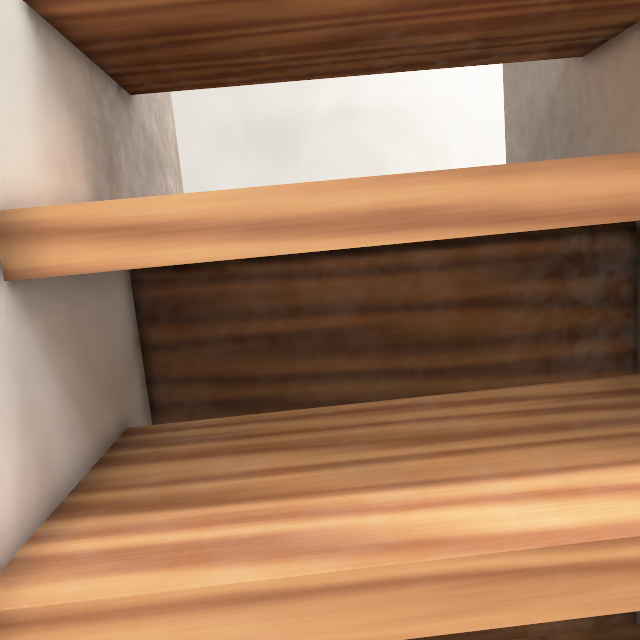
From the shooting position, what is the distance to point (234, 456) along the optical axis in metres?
0.583

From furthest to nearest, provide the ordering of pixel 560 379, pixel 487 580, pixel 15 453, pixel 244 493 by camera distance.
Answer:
pixel 560 379
pixel 244 493
pixel 15 453
pixel 487 580

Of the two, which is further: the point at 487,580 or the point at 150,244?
the point at 150,244

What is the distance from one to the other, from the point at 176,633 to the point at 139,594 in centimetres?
3.9

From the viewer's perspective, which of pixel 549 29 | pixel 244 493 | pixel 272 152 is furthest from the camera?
pixel 272 152

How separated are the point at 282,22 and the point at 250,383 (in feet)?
1.663

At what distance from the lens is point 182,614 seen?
367 mm

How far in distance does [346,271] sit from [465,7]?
1.246 ft

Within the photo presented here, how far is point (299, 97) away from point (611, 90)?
180.0cm

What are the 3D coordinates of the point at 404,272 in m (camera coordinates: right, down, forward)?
(0.131, -0.074, 0.810)

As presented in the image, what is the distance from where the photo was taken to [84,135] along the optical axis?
667 mm

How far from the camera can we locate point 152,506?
486 mm

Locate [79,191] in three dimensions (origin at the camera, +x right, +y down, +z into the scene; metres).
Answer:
(-0.292, -0.156, 0.633)

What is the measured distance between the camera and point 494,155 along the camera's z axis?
2.507 m

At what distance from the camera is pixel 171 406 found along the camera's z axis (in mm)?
825

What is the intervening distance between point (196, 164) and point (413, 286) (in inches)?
75.18

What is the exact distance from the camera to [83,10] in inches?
22.50

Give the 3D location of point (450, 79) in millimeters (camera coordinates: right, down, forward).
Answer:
(611, -1126, 2443)

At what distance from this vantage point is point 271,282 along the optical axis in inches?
31.60

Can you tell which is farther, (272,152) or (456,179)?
(272,152)

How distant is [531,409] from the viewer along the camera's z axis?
640mm

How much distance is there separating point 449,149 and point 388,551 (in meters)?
2.395

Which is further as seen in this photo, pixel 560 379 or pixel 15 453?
pixel 560 379
